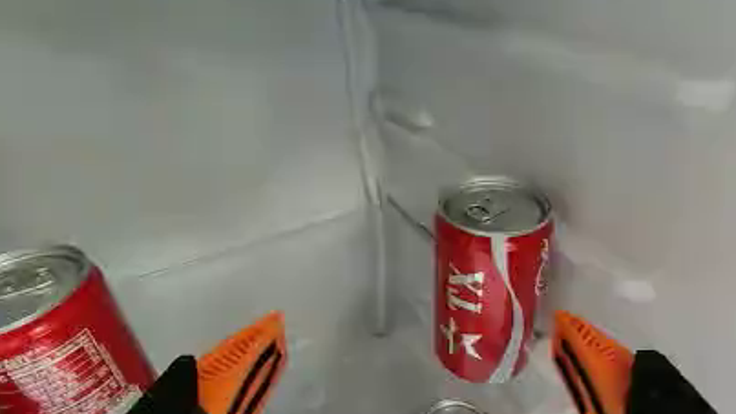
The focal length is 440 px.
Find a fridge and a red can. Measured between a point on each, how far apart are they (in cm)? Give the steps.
Fridge: at (92, 59), depth ≈ 27.7 cm
Red can: at (490, 294), depth ≈ 20.4 cm
Offset across the image ≈ 28.3 cm
Depth offset = 27.7 − 20.4 = 7.3 cm
Straight-line distance = √(offset across the image² + depth offset²) = √(28.3² + 7.3²) = 29.2 cm
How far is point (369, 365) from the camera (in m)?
0.459
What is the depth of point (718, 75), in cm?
14.1
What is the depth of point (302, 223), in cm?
40.1
